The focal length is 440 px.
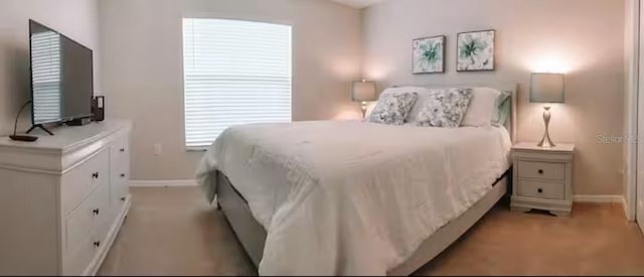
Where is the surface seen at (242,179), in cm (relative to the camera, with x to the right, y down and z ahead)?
(-48, 25, 268)

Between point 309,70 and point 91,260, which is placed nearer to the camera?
point 91,260

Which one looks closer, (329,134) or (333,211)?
(333,211)

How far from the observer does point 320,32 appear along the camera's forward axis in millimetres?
5215

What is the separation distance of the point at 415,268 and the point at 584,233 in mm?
1180

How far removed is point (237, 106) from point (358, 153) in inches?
117

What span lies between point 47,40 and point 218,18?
2.25 metres

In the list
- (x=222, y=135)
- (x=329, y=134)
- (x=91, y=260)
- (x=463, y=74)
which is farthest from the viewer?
(x=463, y=74)

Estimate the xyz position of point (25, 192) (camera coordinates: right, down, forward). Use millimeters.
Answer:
(-1398, 256, 2090)

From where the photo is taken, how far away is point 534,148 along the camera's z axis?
11.5 feet

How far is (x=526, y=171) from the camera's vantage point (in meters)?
3.52

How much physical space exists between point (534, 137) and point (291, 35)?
9.02ft

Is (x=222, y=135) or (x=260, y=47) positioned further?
(x=260, y=47)

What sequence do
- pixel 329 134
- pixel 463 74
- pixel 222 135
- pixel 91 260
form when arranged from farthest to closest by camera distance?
1. pixel 463 74
2. pixel 222 135
3. pixel 329 134
4. pixel 91 260

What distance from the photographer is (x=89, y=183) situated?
2.44 meters

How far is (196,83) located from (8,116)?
223 cm

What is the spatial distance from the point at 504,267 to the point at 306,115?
403 centimetres

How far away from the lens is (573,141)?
3779 millimetres

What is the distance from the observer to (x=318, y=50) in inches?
206

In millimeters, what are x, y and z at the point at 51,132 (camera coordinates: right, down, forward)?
(-1570, -35, 2574)

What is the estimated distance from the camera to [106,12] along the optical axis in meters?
4.36

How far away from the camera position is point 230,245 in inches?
95.6

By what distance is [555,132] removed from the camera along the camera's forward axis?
3852mm
